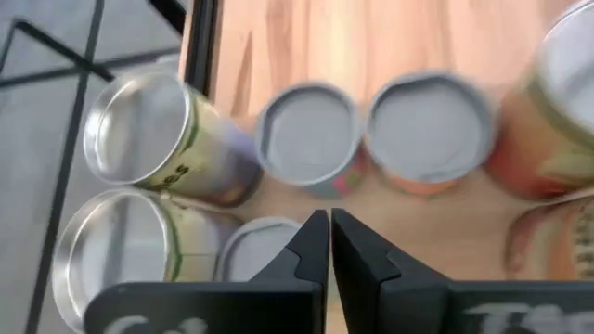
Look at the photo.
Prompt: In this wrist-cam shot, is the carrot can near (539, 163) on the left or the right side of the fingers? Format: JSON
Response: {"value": "right"}

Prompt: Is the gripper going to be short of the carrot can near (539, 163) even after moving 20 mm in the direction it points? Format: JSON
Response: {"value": true}

